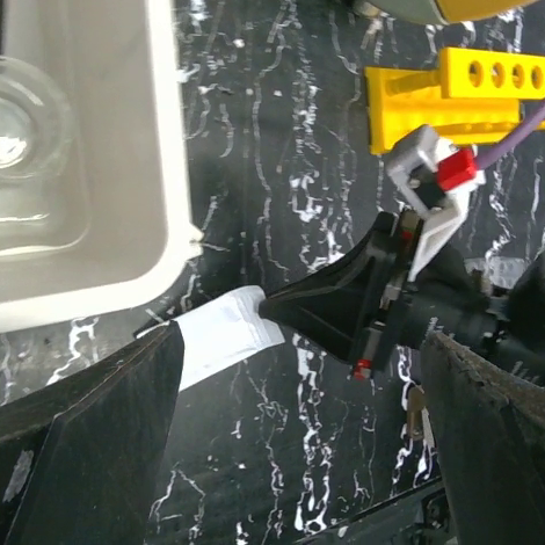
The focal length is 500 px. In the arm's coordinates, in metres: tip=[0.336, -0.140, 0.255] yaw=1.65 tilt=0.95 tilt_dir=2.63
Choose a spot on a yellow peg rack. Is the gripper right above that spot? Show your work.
Yellow peg rack: at (466, 87)
Spot straight below the gripper: (172, 289)
Gap right in the picture: about 0.278 m
Gap up in the picture: about 0.132 m
Picture right, in the arm's axes = (cos(yaw), sin(yaw)) = (cos(1.65), sin(1.65)) = (-0.079, 0.997)
Picture up, in the arm's axes = (-sin(yaw), cos(yaw)) = (-0.997, -0.079)
Move = gap right * picture right + gap up * picture up = 0.278 * (-0.079, 0.997) + 0.132 * (-0.997, -0.079) = (-0.154, 0.267) m
Goal = tip + move = (0.336, -0.140) + (-0.154, 0.267) = (0.182, 0.127) m
Length of the move = sqrt((-0.154)^2 + 0.267^2) = 0.308 m
Lined up (within 0.02 m)? 0.308 >= 0.02, so no
